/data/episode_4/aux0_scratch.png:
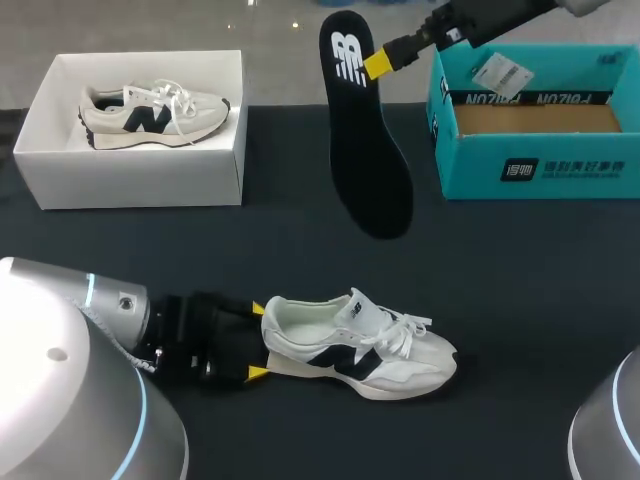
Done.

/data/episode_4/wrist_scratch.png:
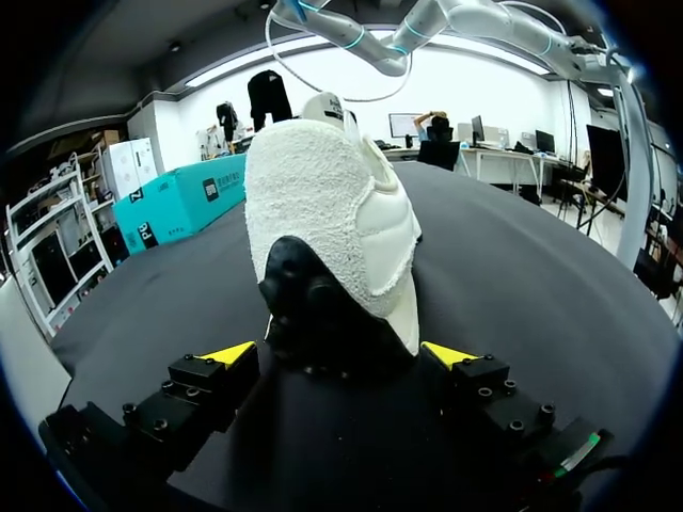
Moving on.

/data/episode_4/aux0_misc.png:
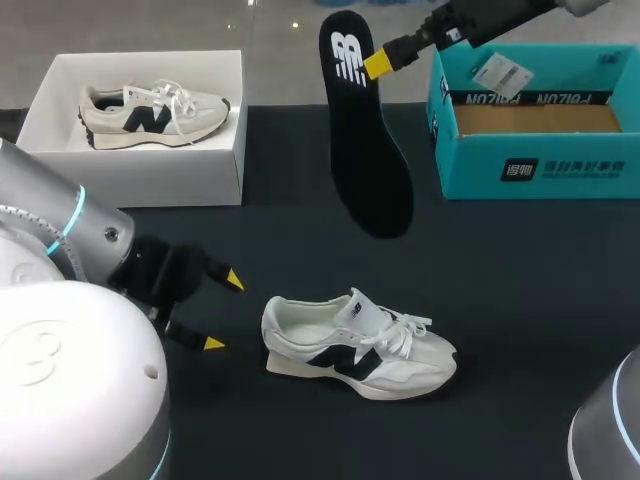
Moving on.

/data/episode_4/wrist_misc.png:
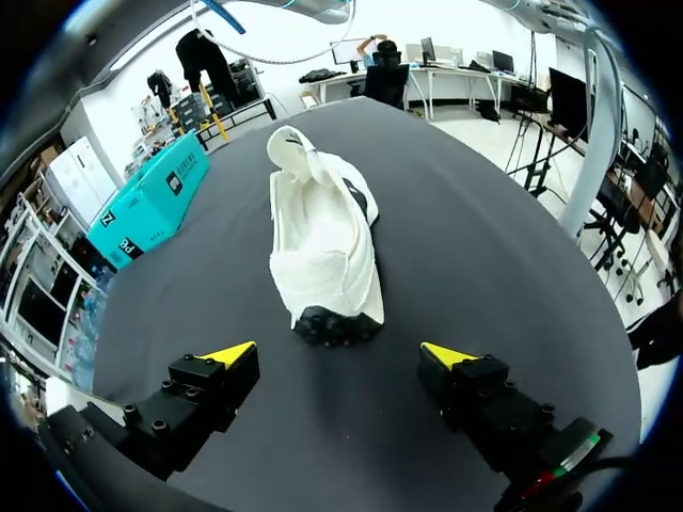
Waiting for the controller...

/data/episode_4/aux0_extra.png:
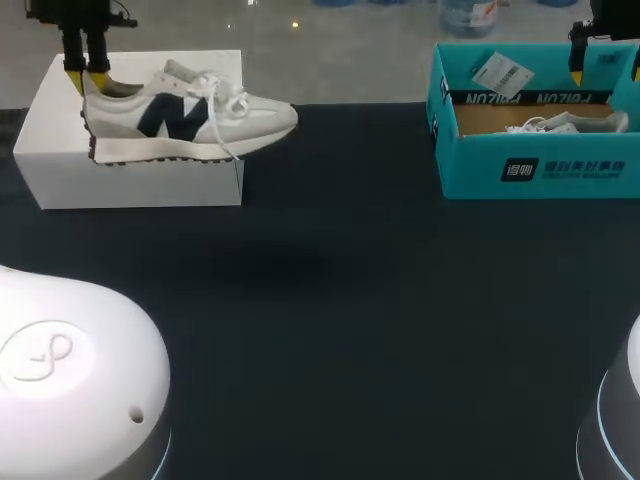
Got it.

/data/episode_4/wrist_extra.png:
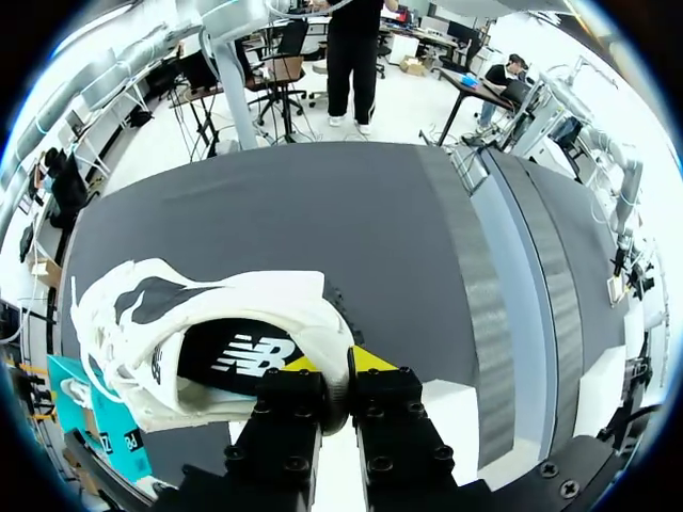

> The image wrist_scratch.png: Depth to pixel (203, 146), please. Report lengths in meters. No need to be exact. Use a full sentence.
The camera sees pixel (203, 146) at a depth of 2.8 m.
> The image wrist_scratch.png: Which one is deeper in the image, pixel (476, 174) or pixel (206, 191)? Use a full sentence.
When pixel (206, 191) and pixel (476, 174) are compared by camera distance, the farther is pixel (476, 174).
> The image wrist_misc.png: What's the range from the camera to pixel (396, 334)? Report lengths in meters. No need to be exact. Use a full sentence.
The depth of pixel (396, 334) is 0.2 m.
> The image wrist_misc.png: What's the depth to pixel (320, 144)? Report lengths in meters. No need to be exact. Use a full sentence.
Judging by eye, pixel (320, 144) is 0.5 m from the camera.
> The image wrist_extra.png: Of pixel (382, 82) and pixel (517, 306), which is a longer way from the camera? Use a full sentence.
Between pixel (517, 306) and pixel (382, 82), the one that lies farther from the camera is pixel (382, 82).
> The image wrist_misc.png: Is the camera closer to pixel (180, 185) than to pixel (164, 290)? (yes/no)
no
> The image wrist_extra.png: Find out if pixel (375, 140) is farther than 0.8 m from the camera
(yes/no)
yes
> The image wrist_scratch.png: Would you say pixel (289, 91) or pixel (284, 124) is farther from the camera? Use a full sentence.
Comparing pixel (289, 91) with pixel (284, 124), the object at greater depth is pixel (289, 91).
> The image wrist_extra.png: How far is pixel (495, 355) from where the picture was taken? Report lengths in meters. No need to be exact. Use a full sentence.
From where the picture was taken, pixel (495, 355) is about 0.4 m away.
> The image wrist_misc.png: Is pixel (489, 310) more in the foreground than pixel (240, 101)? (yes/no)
yes
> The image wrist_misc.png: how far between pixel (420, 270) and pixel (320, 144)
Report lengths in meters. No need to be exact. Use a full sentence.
Taking depth into account, pixel (420, 270) and pixel (320, 144) are 0.4 m apart.
